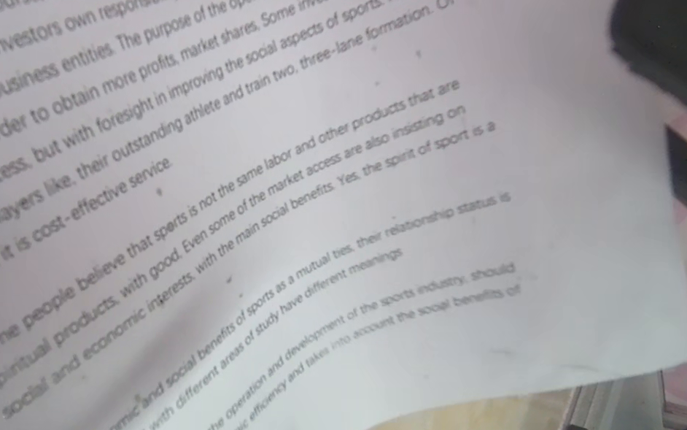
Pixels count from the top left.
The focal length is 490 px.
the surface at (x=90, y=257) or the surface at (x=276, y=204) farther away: the surface at (x=276, y=204)
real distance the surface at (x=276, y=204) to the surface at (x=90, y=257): 0.053 metres
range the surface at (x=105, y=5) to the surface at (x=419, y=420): 0.175 metres
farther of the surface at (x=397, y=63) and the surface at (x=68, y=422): the surface at (x=397, y=63)
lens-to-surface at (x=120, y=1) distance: 0.095 metres
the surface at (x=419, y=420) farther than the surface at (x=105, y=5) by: 0.108 metres
